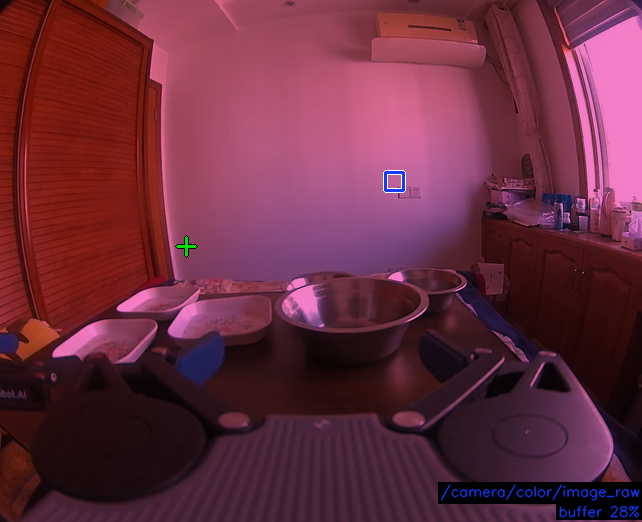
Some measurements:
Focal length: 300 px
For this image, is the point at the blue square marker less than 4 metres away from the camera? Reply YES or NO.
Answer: YES
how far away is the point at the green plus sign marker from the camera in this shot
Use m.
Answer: 2.33 metres
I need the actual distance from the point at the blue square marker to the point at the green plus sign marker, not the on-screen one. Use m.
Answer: 1.76 metres
